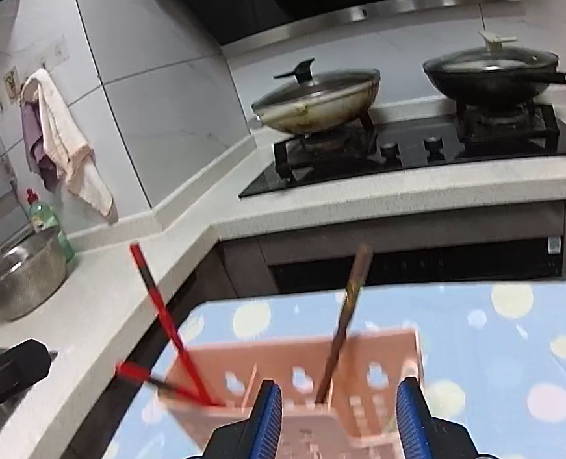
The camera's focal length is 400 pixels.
The camera sees the point at (227, 371) at a depth of 30.9cm.
The point at (344, 51) and the point at (58, 116) sit about 80.3cm from each other.
The distance between the lens and the point at (78, 457) is 43.3cm.
Comparing the point at (344, 51) with the point at (58, 116), the nearer to the camera is the point at (58, 116).
Seen from the camera, of the point at (469, 280) and the point at (498, 455) the further one is the point at (469, 280).
The camera's distance to the point at (505, 124) comes out to 78.6cm.
